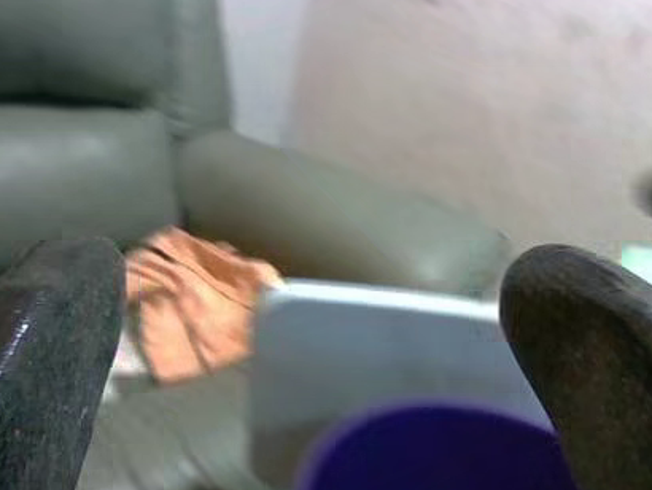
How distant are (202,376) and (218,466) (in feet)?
0.493

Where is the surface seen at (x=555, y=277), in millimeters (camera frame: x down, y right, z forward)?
(4, 31, 91)

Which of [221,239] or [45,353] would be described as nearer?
[45,353]

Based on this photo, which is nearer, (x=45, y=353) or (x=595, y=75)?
(x=45, y=353)

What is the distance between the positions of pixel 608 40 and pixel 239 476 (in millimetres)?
903

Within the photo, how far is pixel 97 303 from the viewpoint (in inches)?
3.35

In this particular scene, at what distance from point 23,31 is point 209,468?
627 mm

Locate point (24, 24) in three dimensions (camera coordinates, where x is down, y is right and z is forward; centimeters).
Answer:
(-29.9, -40.9, 82.7)

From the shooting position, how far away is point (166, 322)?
789 mm

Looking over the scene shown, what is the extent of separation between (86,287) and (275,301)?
43.6 centimetres

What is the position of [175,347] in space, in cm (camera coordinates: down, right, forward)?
(12.2, -18.0, 76.2)

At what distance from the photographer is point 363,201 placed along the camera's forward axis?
3.092 feet

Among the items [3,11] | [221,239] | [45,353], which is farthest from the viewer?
[221,239]

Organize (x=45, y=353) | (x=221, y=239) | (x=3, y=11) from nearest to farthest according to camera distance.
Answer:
(x=45, y=353) < (x=3, y=11) < (x=221, y=239)

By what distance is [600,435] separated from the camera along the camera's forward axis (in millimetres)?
81

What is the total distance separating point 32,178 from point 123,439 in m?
0.430

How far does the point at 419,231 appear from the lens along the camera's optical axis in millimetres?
887

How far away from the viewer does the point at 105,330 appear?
0.090m

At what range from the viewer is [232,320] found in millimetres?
824

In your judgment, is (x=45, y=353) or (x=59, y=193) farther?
(x=59, y=193)

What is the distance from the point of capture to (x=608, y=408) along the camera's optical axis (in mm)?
79

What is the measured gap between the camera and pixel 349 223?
0.903 m

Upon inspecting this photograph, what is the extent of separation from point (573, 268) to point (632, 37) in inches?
43.53
